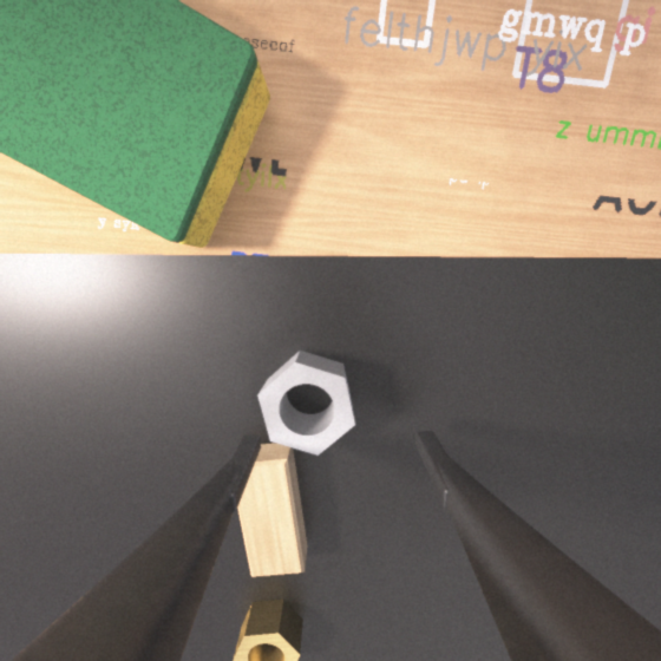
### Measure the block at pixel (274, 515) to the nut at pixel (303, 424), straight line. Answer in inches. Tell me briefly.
Close to 2 inches.

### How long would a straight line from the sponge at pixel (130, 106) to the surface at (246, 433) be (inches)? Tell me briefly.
~6 inches

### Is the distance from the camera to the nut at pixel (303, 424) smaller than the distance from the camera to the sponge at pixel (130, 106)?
no

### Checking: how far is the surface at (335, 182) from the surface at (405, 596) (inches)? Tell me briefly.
Approximately 9 inches.

